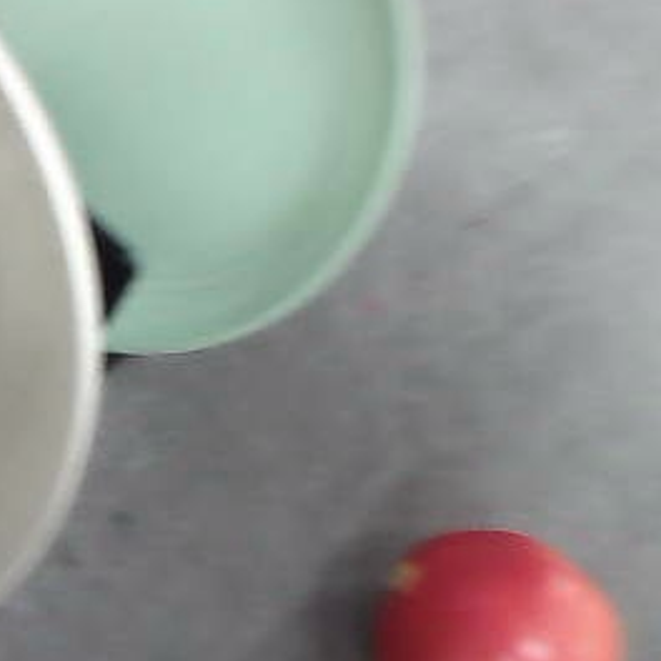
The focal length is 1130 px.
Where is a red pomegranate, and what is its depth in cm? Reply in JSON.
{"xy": [499, 647], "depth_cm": 36.9}
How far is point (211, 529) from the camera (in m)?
0.422
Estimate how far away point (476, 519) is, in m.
0.478
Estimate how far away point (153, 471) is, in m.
0.425
